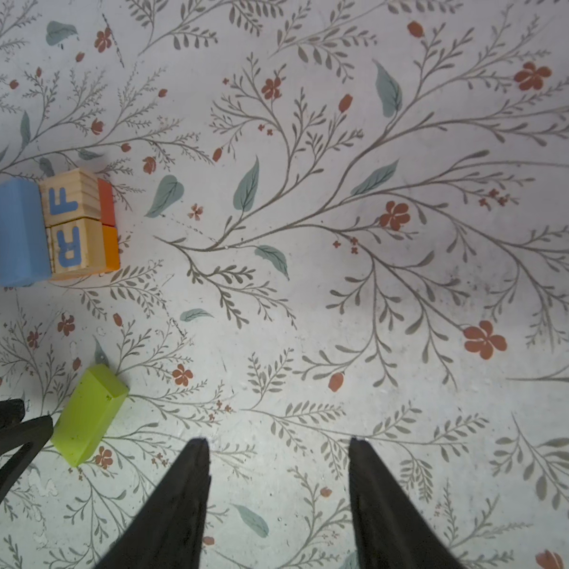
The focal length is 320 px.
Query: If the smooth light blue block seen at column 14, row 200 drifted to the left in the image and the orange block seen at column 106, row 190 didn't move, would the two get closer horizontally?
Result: No.
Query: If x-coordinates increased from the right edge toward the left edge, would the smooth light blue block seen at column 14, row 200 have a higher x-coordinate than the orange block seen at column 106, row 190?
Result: Yes.
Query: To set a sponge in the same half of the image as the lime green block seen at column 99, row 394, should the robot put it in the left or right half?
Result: Left.
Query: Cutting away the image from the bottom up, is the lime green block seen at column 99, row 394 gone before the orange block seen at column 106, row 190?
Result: Yes.
